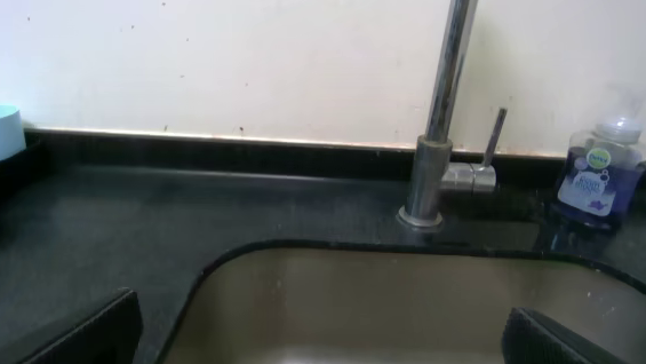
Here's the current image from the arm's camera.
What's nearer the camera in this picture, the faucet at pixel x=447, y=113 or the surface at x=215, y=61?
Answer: It's the faucet at pixel x=447, y=113.
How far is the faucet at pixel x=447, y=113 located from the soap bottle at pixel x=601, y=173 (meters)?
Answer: Best guess: 0.187 meters.
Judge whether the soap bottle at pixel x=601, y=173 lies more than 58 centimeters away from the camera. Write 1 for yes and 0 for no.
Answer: 0
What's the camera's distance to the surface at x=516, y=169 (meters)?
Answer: It's 0.458 meters away.
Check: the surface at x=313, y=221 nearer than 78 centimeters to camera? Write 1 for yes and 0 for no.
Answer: 1
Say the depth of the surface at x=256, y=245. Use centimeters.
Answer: 34.2 centimeters from the camera.
